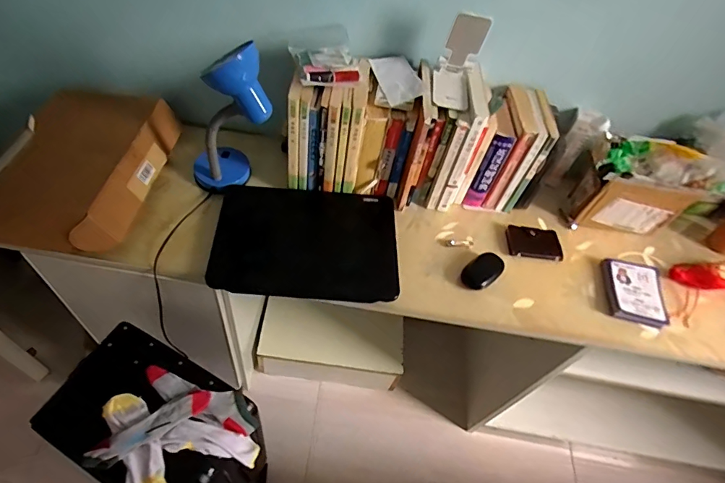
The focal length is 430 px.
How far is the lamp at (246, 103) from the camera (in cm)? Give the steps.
Edge pixels: (247, 41), (235, 185)
Physical span: about 28.0 cm
Span in pixels = sqrt((247 - 235)^2 + (185 - 41)^2) = 144 px
Distance = focal length * physical span / span in pixels = 430 * 28.0 / 144 = 83.6 cm
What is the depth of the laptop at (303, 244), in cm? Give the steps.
Edge pixels: (213, 237), (396, 251)
Physical span: about 36.8 cm
Span in pixels = sqrt((396 - 213)^2 + (251 - 237)^2) = 184 px
Distance = focal length * physical span / span in pixels = 430 * 36.8 / 184 = 86.0 cm
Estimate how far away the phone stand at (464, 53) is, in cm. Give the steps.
Edge pixels: (473, 13), (445, 108)
Physical span: about 17.4 cm
Span in pixels = sqrt((473 - 445)^2 + (108 - 13)^2) = 99 px
Distance = focal length * physical span / span in pixels = 430 * 17.4 / 99 = 75.6 cm
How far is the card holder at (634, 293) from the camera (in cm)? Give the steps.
Edge pixels: (600, 262), (668, 324)
Physical span: about 17.7 cm
Span in pixels = sqrt((668 - 600)^2 + (324 - 262)^2) = 92 px
Distance = focal length * physical span / span in pixels = 430 * 17.7 / 92 = 82.7 cm
